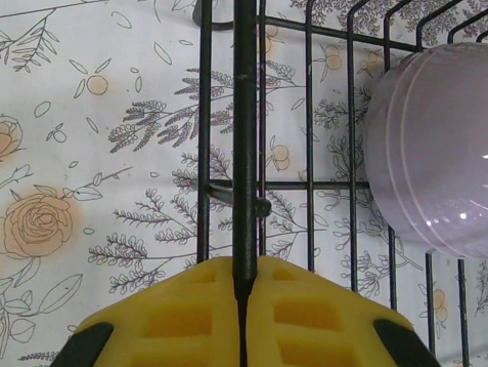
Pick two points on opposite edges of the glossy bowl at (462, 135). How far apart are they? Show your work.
True size ~ 9.3 cm
Opposite edges: (462, 44), (462, 256)
Apparent size = 256 - 44 = 212 px
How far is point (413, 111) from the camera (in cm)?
16.8
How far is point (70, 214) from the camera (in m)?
0.17
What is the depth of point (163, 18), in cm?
19.9
